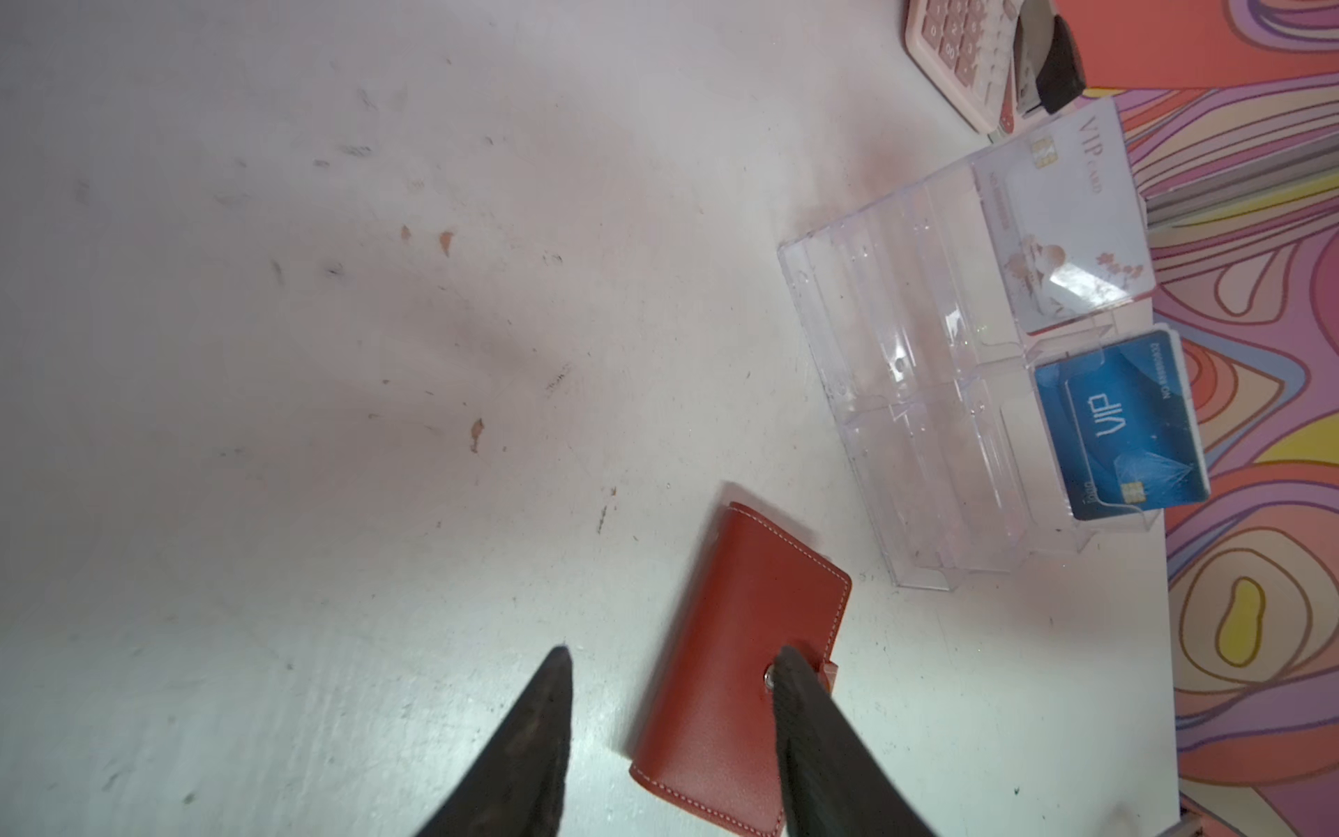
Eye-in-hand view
Prompt: If the photo is cropped starting at the upper edge, would the blue credit card at 1118,408 be removed before the wallet at 769,600?
Response: yes

Prompt: For a vector drawn from the wallet at 769,600 to the blue credit card at 1118,408 in image coordinates, does its horizontal component point right or left?
Response: right

Prompt: If you cut the photo in half but wanted to keep the blue credit card at 1118,408, which half would you throw away, left or right?
Response: left

